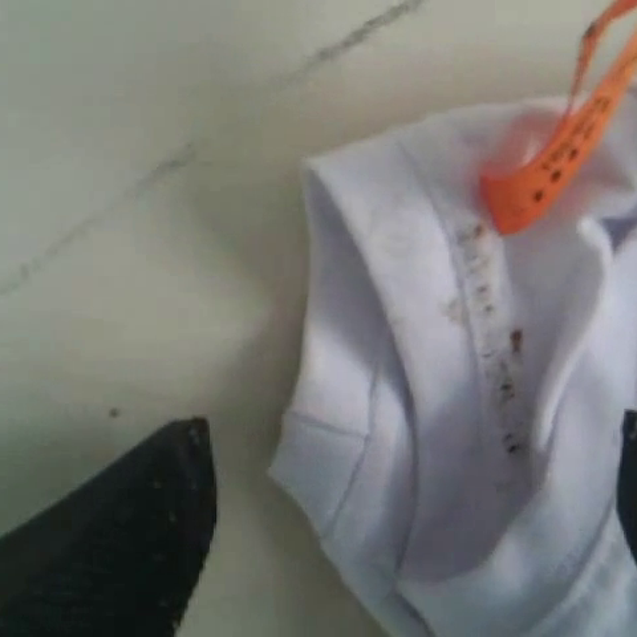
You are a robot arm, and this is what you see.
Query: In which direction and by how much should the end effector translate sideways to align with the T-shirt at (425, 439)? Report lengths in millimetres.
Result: right 2 mm
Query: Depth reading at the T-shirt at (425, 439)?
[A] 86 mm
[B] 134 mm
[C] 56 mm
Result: [B]
